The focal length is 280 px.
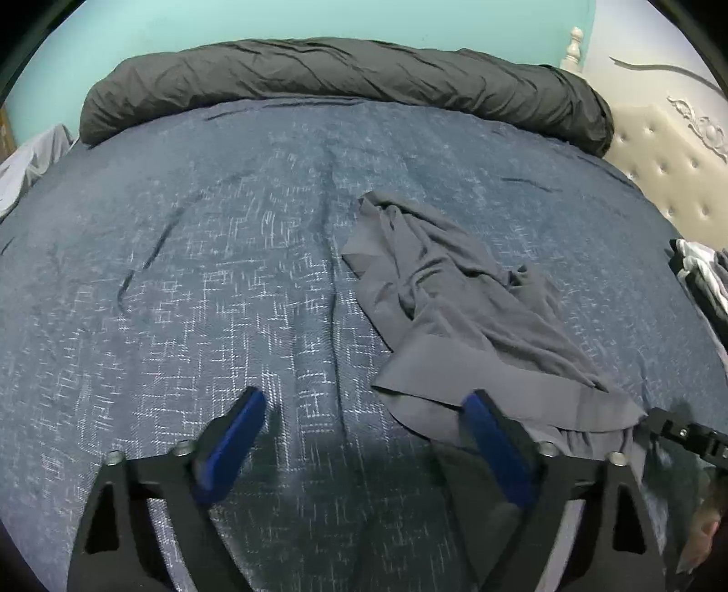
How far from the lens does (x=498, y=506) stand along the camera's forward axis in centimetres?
9.4

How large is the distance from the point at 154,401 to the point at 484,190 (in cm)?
38.1

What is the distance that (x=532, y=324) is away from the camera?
0.16m

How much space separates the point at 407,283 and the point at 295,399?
0.10 m

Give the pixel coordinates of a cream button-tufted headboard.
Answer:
[673, 159]

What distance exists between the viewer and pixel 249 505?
0.311ft

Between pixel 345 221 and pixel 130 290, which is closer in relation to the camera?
pixel 130 290

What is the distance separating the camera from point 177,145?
0.32 m

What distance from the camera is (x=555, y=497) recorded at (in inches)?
1.72

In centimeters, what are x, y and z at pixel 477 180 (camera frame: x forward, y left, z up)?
(32.0, -15.0, 17.1)

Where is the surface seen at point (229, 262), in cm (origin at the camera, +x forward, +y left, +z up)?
(17.8, 9.6, 3.3)

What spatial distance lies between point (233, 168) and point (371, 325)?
0.837 ft

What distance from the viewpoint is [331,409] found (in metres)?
0.13

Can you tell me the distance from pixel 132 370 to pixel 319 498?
129mm

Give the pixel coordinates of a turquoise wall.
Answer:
(318, 17)

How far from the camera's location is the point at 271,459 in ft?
0.36

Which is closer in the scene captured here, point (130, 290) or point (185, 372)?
point (185, 372)

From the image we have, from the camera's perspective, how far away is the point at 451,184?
0.971ft

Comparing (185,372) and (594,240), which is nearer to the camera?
(185,372)
